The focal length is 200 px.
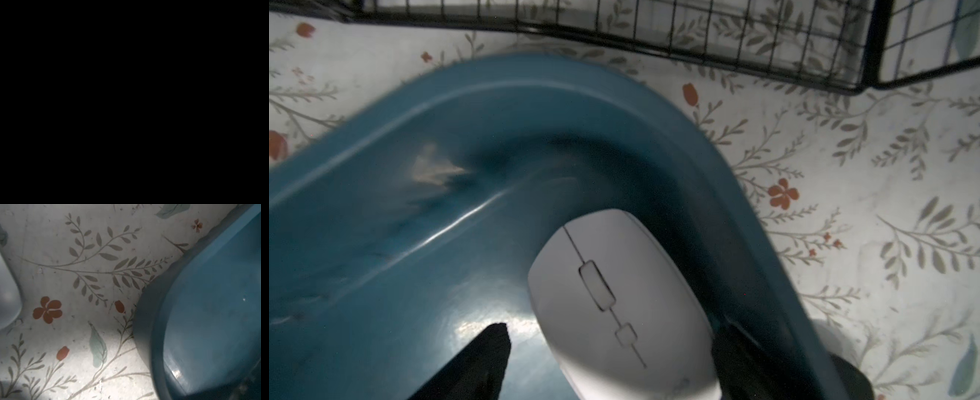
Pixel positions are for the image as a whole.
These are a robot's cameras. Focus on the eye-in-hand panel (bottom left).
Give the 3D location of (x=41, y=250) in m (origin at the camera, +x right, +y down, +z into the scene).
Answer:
(-0.056, -0.031, 0.129)

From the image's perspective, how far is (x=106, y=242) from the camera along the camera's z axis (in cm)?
14.1

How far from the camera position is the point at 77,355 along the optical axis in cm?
14.1

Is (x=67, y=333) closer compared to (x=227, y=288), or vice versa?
(x=67, y=333)

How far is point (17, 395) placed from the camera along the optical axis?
13.2cm

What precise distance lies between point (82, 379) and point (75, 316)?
0.141 feet

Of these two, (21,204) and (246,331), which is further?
(246,331)

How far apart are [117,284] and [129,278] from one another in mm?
11

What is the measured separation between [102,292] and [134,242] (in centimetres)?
4.2

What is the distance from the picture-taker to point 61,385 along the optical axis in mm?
139

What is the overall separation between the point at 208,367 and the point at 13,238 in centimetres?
17.2

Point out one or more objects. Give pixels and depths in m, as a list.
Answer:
- teal storage box (231, 322): 0.175 m

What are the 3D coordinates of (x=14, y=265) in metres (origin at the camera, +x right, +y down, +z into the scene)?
(-0.070, -0.021, 0.126)

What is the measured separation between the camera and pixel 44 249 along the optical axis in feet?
0.425

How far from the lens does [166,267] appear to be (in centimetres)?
15.7

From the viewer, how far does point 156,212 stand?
0.151 m

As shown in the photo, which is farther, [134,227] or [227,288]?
[227,288]

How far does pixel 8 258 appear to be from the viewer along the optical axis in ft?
0.407
